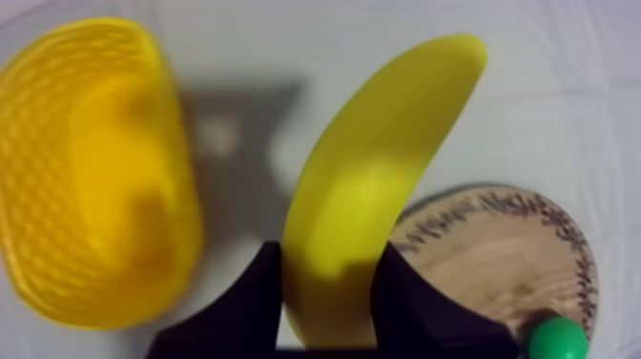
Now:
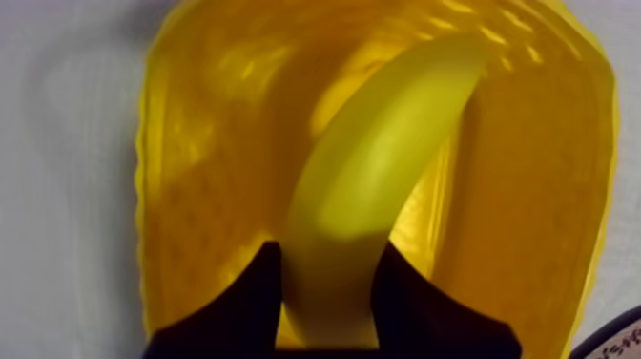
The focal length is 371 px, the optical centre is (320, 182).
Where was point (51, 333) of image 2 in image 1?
out of view
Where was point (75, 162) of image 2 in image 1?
out of view
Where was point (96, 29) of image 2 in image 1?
out of view
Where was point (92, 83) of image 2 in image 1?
out of view
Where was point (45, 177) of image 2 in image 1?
out of view
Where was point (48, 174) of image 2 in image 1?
out of view
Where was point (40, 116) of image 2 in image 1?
out of view
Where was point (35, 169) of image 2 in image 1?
out of view
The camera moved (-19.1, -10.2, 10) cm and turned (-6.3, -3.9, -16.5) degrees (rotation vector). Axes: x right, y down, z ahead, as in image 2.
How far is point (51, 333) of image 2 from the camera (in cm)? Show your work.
Same point in image 1: out of view, so can't triangulate
Estimated depth ~ 27.5 cm
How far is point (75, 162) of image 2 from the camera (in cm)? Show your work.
Same point in image 1: out of view, so can't triangulate
Estimated depth ~ 25.2 cm
